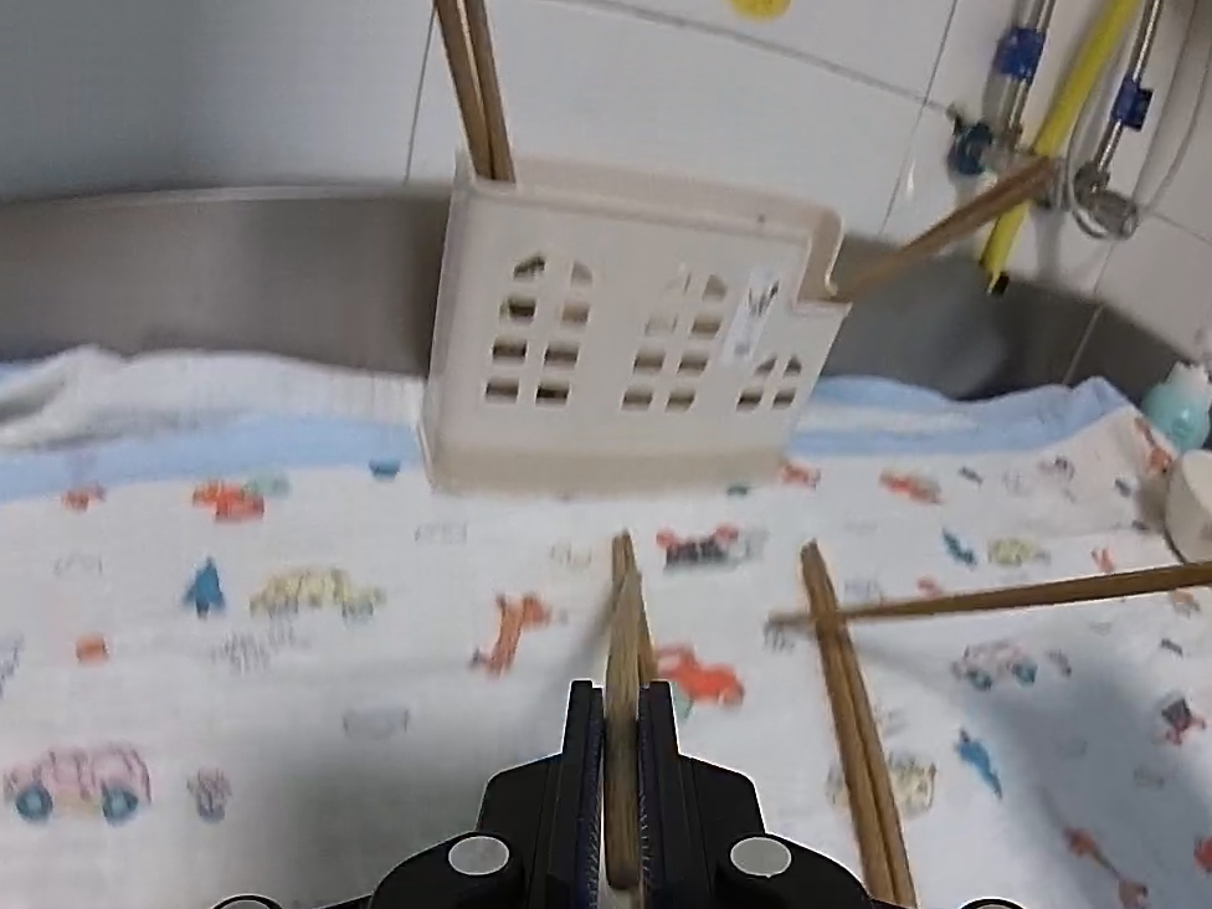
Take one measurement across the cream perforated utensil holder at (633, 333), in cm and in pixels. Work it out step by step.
True size ≈ 15.5 cm
Opposite edges: (616, 492), (658, 175)
Size in pixels = sqrt((658 - 616)^2 + (492 - 175)^2) = 320 px
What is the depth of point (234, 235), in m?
0.309
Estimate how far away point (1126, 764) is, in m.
0.289
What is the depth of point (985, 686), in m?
0.316
